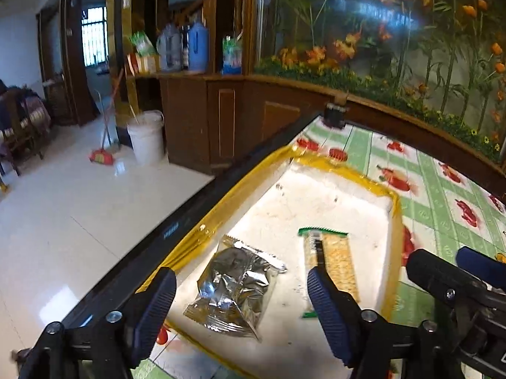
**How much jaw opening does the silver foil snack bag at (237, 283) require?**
The span of the silver foil snack bag at (237, 283) from edge to edge is 0.061 metres.

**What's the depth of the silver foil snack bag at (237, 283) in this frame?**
The distance from the camera to the silver foil snack bag at (237, 283) is 0.185 metres.

